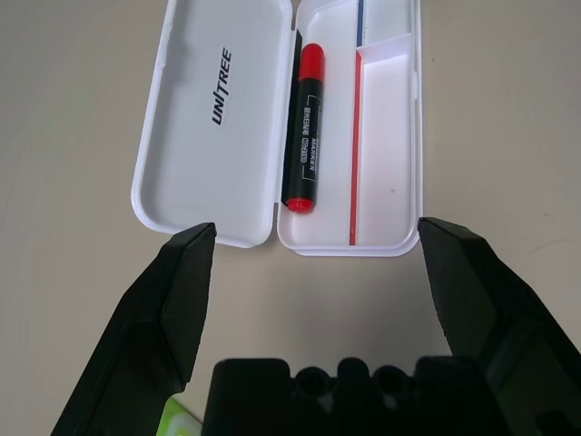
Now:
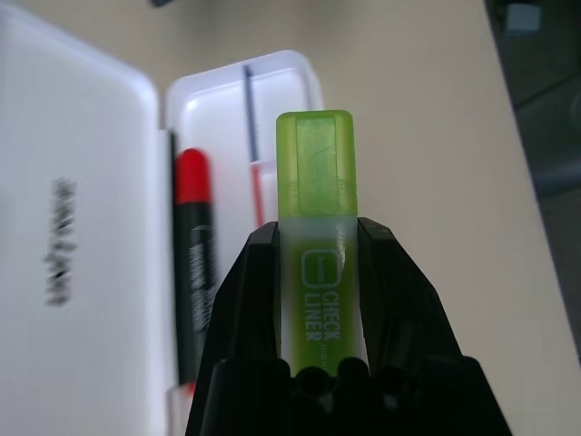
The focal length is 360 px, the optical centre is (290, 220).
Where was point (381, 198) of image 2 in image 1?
[458, 78]
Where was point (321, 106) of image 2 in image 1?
[419, 15]
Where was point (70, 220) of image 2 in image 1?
[226, 75]
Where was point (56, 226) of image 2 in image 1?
[221, 76]
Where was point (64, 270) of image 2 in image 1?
[222, 103]
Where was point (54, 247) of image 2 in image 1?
[219, 88]
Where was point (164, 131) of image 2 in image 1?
[294, 31]
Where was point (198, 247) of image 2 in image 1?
[308, 109]
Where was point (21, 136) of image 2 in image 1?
[208, 15]
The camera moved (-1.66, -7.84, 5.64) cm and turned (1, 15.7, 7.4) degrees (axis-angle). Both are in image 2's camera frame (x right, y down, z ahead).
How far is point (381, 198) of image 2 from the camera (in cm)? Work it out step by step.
Match in image 1: (458, 78)
Lens distortion: small
With the camera's turn undone = (458, 78) rotated by (-1, -15.7, -7.4) degrees = (332, 83)
Shift in y = 83 − 198 = -115 px
Pixels from centre = 83 − 220 = -137 px
Depth = (focal length × move down − pixels from centre × move ahead) ÷ shift = (360 × (-7.84) − (-137) × 5.64) ÷ (-115) = (-2822.4 − (-772.68)) ÷ (-115) = -2049.72 ÷ (-115) = 17.8 cm
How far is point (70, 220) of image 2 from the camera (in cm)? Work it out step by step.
Match in image 1: (226, 75)
Lens distortion: small
With the camera's turn undone = (226, 75) rotated by (-1, -15.7, -7.4) degrees = (97, 85)
Shift in y = 85 − 220 = -135 px
Pixels from centre = 85 − 220 = -135 px
Depth = (focal length × move down − pixels from centre × move ahead) ÷ shift = (360 × (-7.84) − (-135) × 5.64) ÷ (-135) = (-2822.4 − (-761.4)) ÷ (-135) = -2061 ÷ (-135) = 15.3 cm
